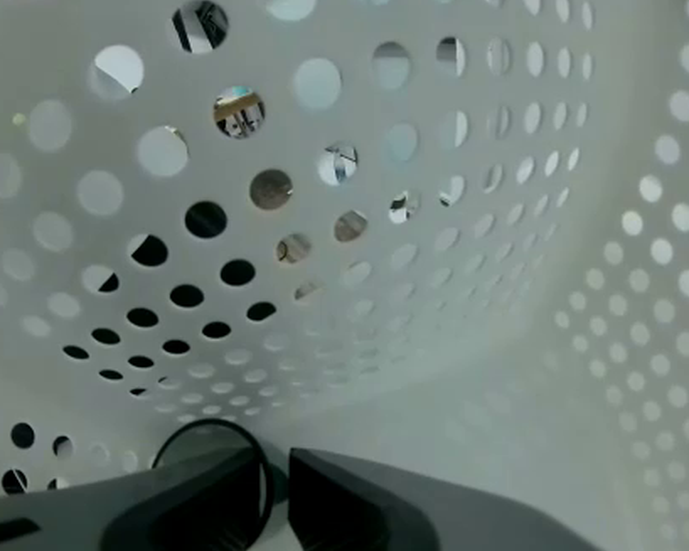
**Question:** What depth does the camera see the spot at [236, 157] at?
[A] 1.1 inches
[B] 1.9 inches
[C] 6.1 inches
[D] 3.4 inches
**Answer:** [B] 1.9 inches

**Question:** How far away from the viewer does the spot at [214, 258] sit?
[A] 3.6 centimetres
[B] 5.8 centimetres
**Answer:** [B] 5.8 centimetres

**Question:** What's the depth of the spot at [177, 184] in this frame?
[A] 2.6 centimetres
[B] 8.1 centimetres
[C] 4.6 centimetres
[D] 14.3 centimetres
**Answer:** [C] 4.6 centimetres

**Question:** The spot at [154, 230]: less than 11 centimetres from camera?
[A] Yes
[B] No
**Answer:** [A] Yes

